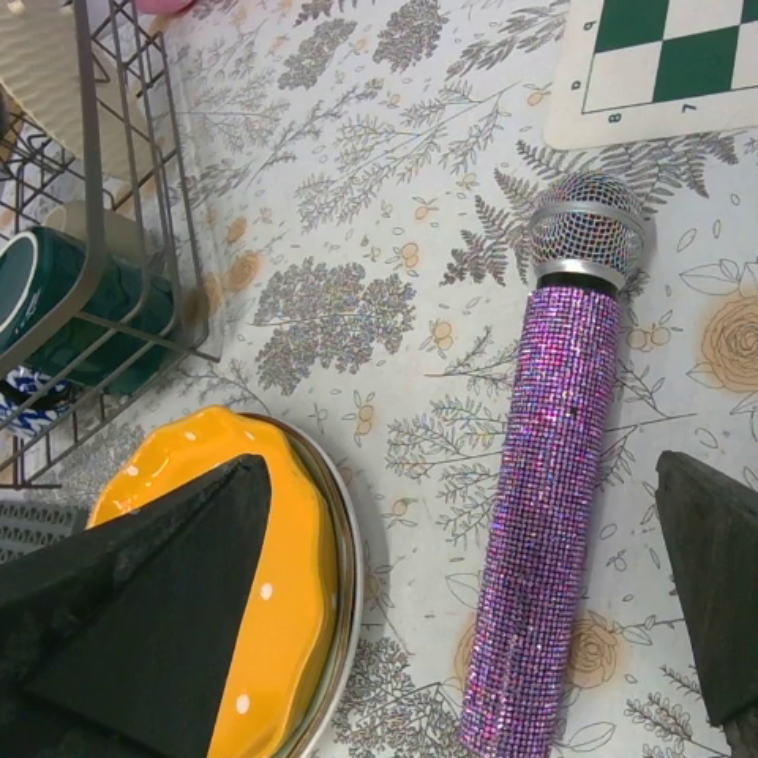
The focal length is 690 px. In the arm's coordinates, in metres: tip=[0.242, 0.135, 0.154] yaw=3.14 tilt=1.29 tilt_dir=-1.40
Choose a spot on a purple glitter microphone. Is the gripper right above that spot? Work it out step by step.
Purple glitter microphone: at (589, 236)
Going straight down, the gripper lands at: (663, 549)
Offset right in the picture ≈ -0.003 m
Offset up in the picture ≈ 0.119 m
Picture right, in the arm's axes = (cos(yaw), sin(yaw)) = (cos(3.14), sin(3.14)) = (-1.000, 0.002)
Picture up, in the arm's axes = (-sin(yaw), cos(yaw)) = (-0.002, -1.000)
Move = offset right * picture right + offset up * picture up = -0.003 * (-1.000, 0.002) + 0.119 * (-0.002, -1.000) = (0.003, -0.119) m
Goal = tip + move = (0.242, 0.135) + (0.003, -0.119) = (0.245, 0.016) m
Distance to move = sqrt(0.003^2 + (-0.119)^2) = 0.119 m
Lined up (within 0.02 m)? 0.119 >= 0.02, so no
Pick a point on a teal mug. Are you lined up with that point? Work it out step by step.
Teal mug: at (41, 259)
Going straight down, the gripper lands at: (663, 549)
Offset right in the picture ≈ -0.297 m
Offset up in the picture ≈ 0.169 m
Picture right, in the arm's axes = (cos(yaw), sin(yaw)) = (cos(3.14), sin(3.14)) = (-1.000, 0.002)
Picture up, in the arm's axes = (-sin(yaw), cos(yaw)) = (-0.002, -1.000)
Move = offset right * picture right + offset up * picture up = -0.297 * (-1.000, 0.002) + 0.169 * (-0.002, -1.000) = (0.297, -0.170) m
Goal = tip + move = (0.242, 0.135) + (0.297, -0.170) = (0.539, -0.035) m
Distance to move = sqrt(0.297^2 + (-0.170)^2) = 0.342 m
Lined up (within 0.02 m)? 0.342 >= 0.02, so no
